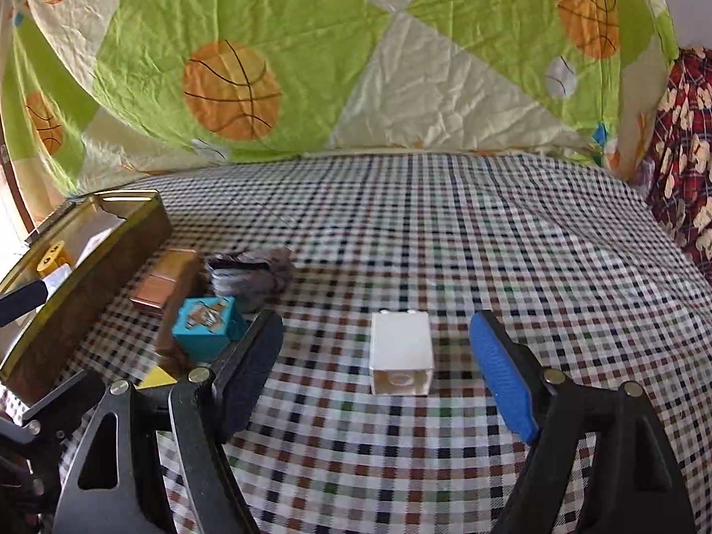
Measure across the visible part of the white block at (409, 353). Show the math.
Actual size ≈ 3.1 cm
Endpoints: (369, 353), (432, 353)
Size in pixels = 432 - 369 = 63 px
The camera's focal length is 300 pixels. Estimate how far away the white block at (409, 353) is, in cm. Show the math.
Distance = focal length · actual size / size in pixels = 300 · 3.1 / 63 = 14.8 cm
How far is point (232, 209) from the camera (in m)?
0.34
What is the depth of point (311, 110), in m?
0.38
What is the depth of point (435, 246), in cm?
26.2
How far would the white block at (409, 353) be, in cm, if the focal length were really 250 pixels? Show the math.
Distance = focal length · actual size / size in pixels = 250 · 3.1 / 63 = 12.3 cm
